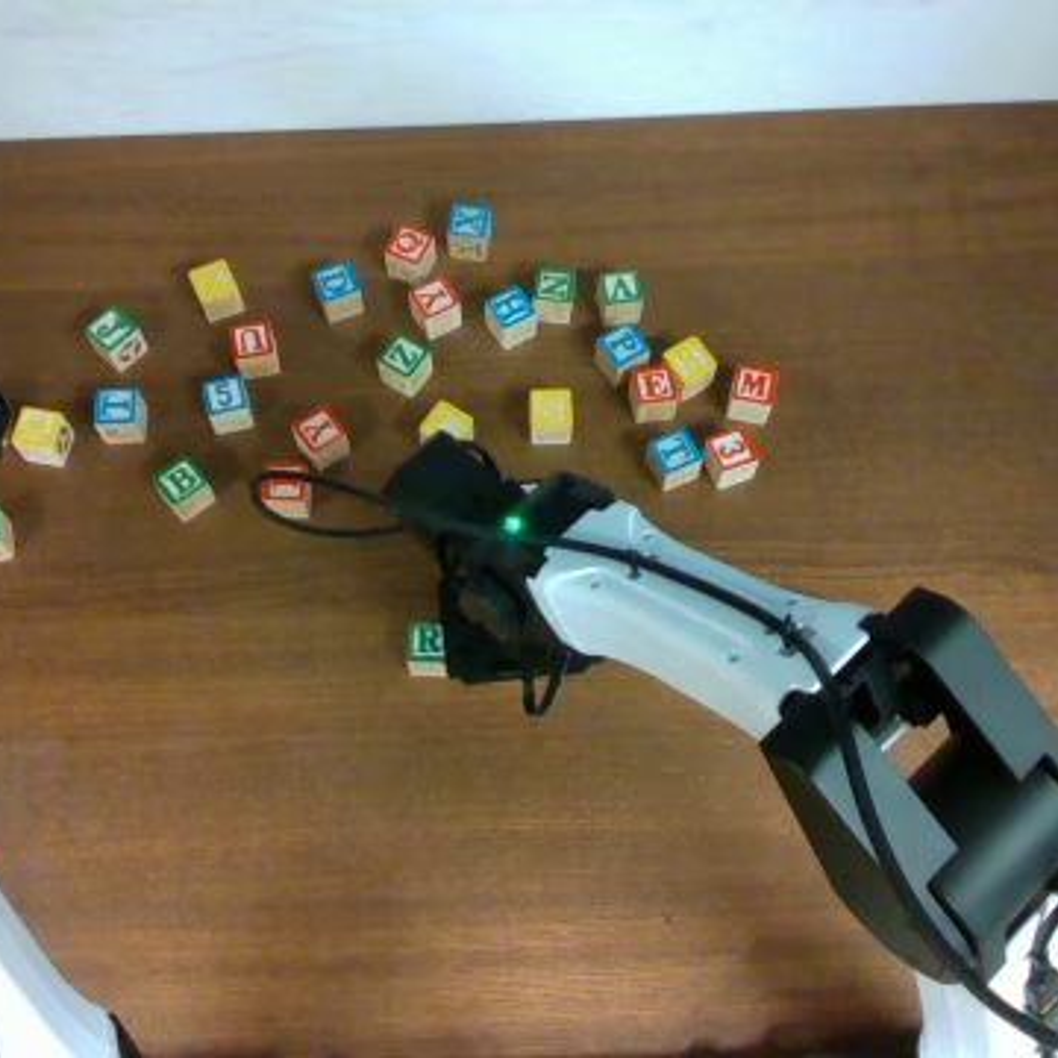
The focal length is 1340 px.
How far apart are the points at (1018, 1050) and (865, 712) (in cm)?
21.0
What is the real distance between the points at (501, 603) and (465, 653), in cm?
17.3
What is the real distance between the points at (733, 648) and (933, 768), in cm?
9.0
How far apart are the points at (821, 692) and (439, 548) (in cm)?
29.8
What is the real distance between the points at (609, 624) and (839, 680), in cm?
13.3
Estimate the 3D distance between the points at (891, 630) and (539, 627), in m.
0.213
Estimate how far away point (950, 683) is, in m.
0.493
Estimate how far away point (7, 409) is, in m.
0.746
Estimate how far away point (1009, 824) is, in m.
0.498
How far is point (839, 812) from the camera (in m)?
0.476
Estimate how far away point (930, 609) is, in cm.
49.9
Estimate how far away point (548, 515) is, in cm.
66.2
